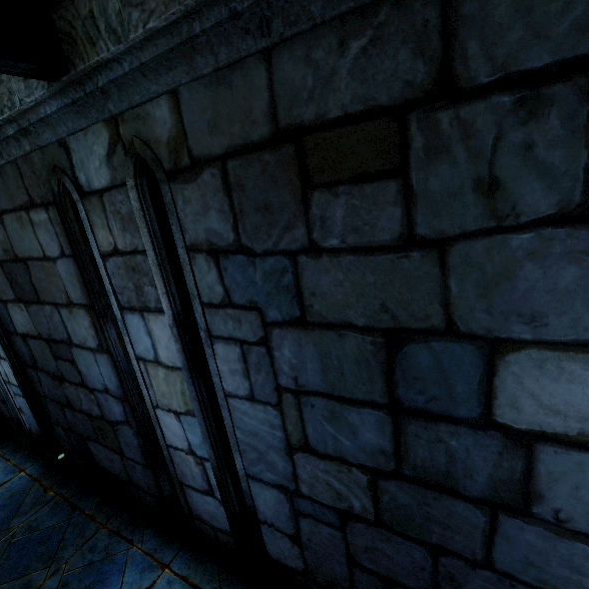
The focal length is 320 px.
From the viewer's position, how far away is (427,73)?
3.62 ft

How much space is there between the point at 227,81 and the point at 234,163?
0.36 m

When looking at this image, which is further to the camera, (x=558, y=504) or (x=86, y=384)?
(x=86, y=384)

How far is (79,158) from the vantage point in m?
2.24

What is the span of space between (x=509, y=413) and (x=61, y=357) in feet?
13.6

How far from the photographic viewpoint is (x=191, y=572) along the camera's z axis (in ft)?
10.4

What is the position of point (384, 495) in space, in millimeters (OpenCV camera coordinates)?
(533, 1187, 1909)

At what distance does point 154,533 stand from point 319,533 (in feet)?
7.47

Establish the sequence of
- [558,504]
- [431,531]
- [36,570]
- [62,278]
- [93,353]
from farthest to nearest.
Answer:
1. [36,570]
2. [93,353]
3. [62,278]
4. [431,531]
5. [558,504]

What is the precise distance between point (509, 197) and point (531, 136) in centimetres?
20

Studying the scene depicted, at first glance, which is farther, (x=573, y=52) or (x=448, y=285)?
(x=448, y=285)

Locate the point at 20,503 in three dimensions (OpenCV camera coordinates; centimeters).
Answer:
(-357, 272, 434)

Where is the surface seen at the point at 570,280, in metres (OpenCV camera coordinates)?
(0.97, -0.05, 1.10)

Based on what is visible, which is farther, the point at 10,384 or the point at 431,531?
the point at 10,384

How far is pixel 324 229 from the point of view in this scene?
1.51 m

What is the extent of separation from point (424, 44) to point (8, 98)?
261cm

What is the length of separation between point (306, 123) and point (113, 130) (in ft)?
4.35

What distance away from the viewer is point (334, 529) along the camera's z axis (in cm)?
227

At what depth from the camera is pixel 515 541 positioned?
1578 mm

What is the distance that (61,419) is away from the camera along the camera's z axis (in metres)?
4.32

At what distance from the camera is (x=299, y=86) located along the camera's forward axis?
4.38ft

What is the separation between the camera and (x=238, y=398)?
2274 mm

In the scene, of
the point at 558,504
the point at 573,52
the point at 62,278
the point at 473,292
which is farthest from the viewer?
the point at 62,278
